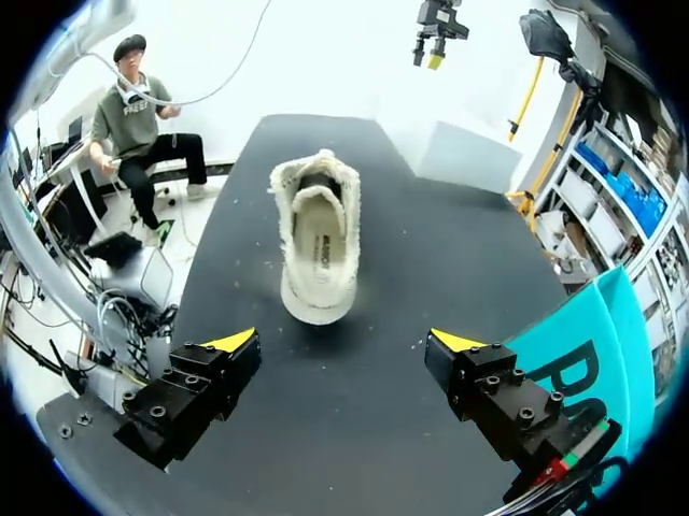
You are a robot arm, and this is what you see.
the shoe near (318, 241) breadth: 3.0 in.
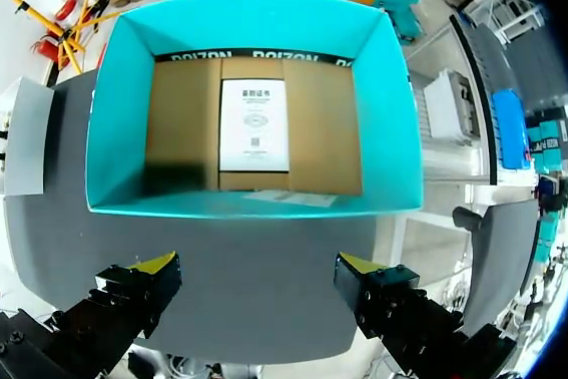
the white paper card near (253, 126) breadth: 4.4 in.
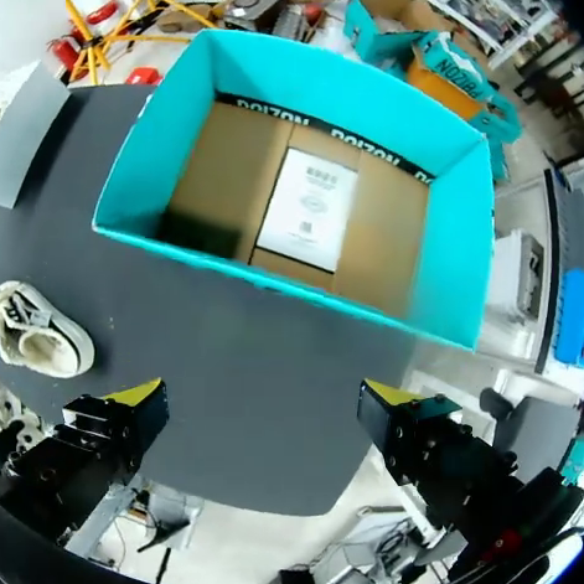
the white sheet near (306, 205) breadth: 4.4 in.
